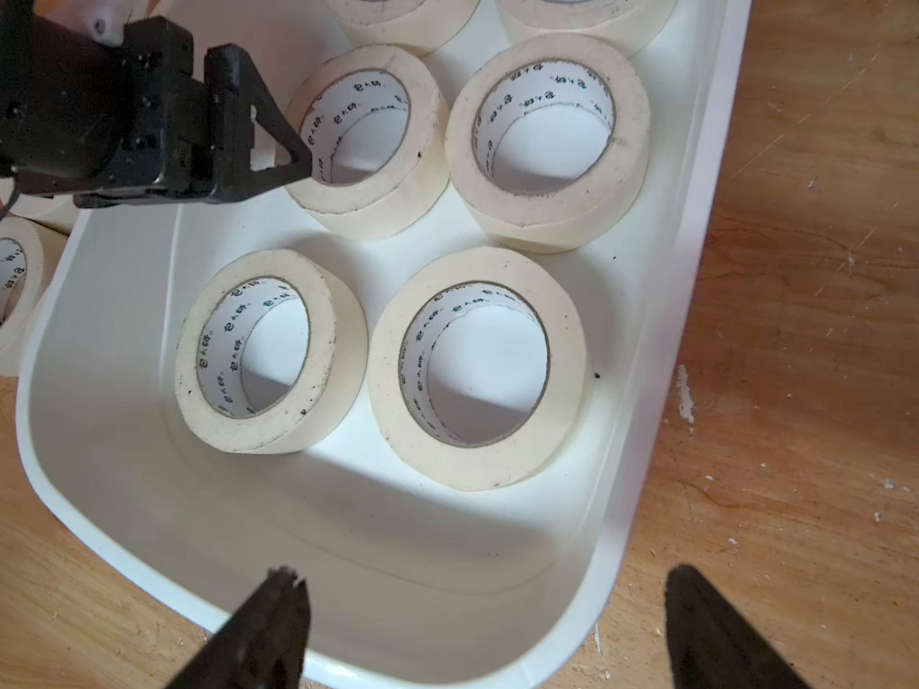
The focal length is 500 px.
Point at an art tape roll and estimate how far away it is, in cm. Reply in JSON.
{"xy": [266, 279], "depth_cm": 30.8}
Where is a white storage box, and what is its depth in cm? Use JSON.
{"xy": [459, 589], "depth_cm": 24.8}
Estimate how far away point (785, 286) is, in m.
0.259
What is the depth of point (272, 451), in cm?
28.7
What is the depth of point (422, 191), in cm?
31.2
